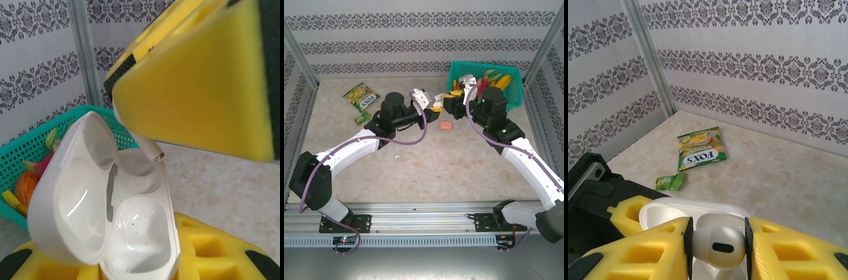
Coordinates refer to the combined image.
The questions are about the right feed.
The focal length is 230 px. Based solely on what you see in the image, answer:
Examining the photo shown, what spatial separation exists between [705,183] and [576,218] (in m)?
0.462

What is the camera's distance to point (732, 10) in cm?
52.5

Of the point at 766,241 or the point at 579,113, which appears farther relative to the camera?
the point at 579,113

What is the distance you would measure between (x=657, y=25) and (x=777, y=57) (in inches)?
16.26

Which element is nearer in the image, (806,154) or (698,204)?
(698,204)

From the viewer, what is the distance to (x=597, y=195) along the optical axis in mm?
135

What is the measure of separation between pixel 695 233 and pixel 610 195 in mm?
68

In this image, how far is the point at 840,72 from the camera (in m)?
0.443

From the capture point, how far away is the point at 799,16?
1.431 ft

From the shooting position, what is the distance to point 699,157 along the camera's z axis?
0.633m

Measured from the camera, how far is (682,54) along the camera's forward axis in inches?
28.58

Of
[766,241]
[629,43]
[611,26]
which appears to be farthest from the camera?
[629,43]

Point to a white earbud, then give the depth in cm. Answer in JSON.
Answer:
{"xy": [716, 242], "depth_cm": 8.5}

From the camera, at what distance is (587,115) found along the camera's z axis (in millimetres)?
727

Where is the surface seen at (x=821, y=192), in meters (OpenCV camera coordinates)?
(0.247, 0.113, 0.481)

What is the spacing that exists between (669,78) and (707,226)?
802mm

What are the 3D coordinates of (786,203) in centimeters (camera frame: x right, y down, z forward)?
(16.8, 13.7, 48.1)

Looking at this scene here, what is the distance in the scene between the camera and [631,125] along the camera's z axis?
85.0cm
